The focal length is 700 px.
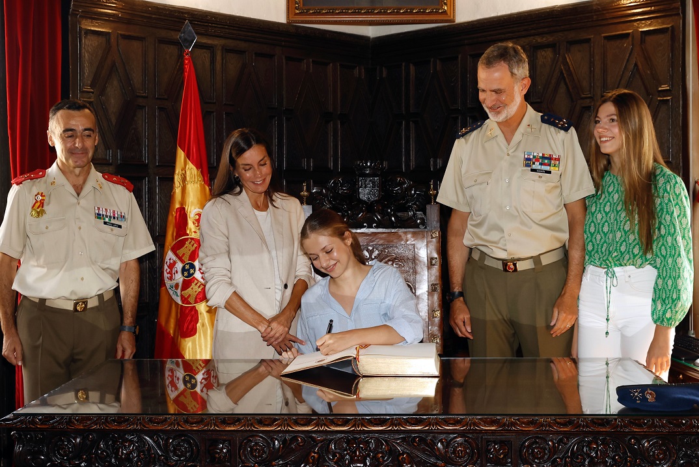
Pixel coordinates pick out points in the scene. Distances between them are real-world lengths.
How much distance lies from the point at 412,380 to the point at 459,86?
3.42 metres

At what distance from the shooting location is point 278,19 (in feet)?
16.9

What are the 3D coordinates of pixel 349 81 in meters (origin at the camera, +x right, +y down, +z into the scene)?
(0.00, -1.18, 5.40)

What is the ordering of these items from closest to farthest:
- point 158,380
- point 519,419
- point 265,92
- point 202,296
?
1. point 519,419
2. point 158,380
3. point 202,296
4. point 265,92

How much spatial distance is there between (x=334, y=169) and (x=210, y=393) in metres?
3.50

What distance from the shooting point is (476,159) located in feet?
10.3

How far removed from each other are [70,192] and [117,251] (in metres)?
0.35

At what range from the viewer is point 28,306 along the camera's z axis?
3104 millimetres

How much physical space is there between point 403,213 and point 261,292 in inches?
40.9

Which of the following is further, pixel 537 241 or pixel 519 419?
pixel 537 241

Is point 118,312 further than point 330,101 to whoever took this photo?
No

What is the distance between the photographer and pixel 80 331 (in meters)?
3.15

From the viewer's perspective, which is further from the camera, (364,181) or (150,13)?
(150,13)

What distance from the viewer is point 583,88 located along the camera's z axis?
4660mm

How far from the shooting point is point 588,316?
2.80 metres

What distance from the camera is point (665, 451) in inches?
67.6

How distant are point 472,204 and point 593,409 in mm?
1495

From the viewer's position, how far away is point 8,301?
3150mm

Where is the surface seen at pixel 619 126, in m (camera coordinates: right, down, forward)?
(1.08, -0.43, 2.79)

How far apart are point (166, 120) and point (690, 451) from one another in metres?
3.83

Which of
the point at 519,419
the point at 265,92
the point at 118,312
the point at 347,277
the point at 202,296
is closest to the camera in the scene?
the point at 519,419

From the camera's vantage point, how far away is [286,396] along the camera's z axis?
192 centimetres

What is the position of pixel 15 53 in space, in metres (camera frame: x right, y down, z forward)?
(-1.99, -1.08, 4.18)
